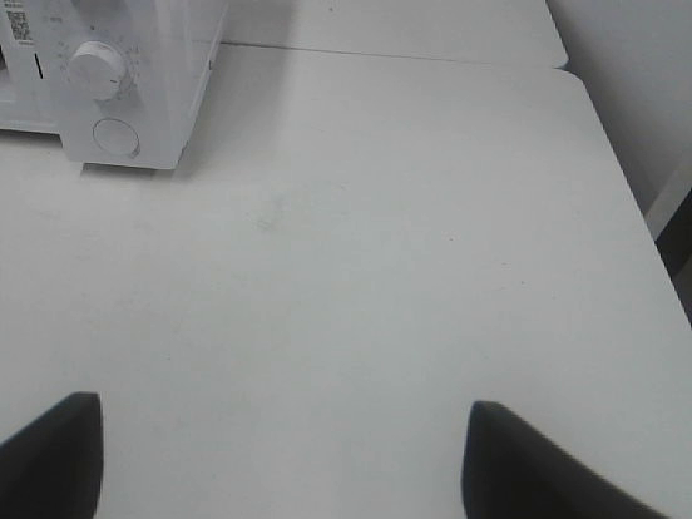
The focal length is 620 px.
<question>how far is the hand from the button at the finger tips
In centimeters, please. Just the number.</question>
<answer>43.0</answer>
